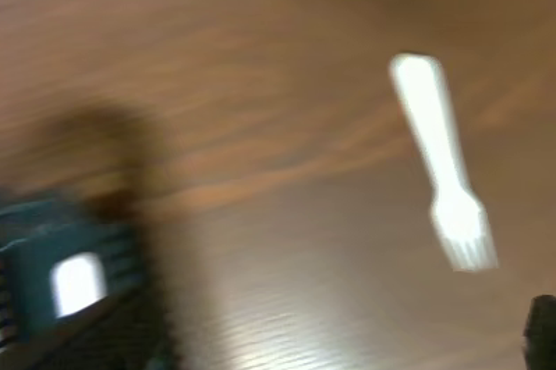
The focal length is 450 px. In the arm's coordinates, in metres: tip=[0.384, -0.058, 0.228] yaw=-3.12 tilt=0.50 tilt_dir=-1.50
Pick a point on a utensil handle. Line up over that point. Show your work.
Utensil handle: at (417, 73)
Where the gripper would land: (347, 231)
Error right in the picture ≈ 0.051 m
Error up in the picture ≈ 0.118 m
Picture right, in the arm's axes = (cos(yaw), sin(yaw)) = (cos(-3.12), sin(-3.12)) = (-1.000, -0.022)
Picture up, in the arm's axes = (-sin(yaw), cos(yaw)) = (0.022, -1.000)
Move = error right × picture right + error up × picture up = 0.051 × (-1.000, -0.022) + 0.118 × (0.022, -1.000) = (-0.048, -0.119) m
New position = tip + move = (0.384, -0.058) + (-0.048, -0.119) = (0.336, -0.177) m
Distance to move = √((-0.048)² + (-0.119)²) = 0.128 m
Lined up before the move (within 0.02 m)? 0.128 ≥ 0.02, so no
